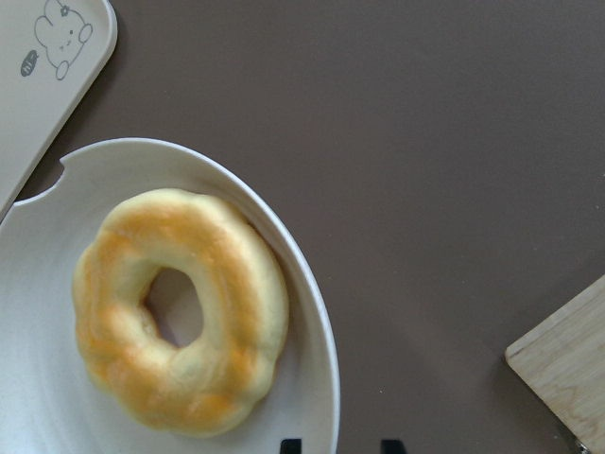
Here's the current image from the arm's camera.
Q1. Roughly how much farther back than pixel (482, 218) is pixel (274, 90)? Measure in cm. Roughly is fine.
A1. approximately 5 cm

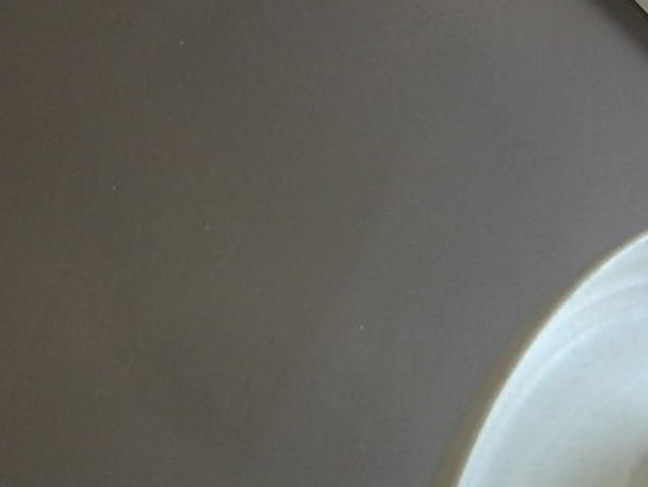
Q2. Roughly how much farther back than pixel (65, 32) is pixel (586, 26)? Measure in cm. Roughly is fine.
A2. approximately 10 cm

